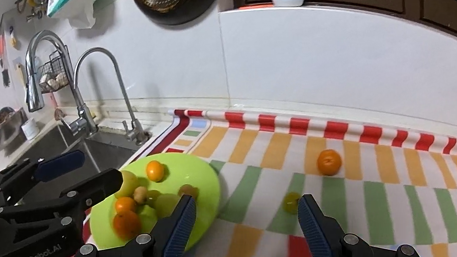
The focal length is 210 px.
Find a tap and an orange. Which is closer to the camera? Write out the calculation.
Tap: pixel (137, 135), depth ~ 46.8 cm
Orange: pixel (329, 161), depth ~ 30.0 cm
Compare the depths: 30.0 < 46.8
Closer to the camera: orange
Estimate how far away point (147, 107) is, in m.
0.53
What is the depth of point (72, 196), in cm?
8.6
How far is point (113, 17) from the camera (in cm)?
39.8
